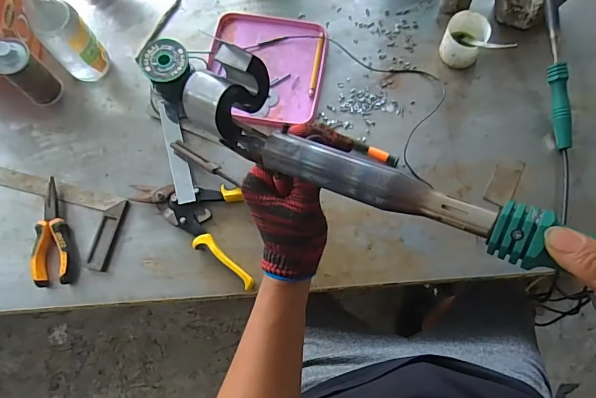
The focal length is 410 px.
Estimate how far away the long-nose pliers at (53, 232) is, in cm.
60.0
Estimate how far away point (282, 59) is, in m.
0.66
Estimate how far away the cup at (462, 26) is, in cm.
65.7
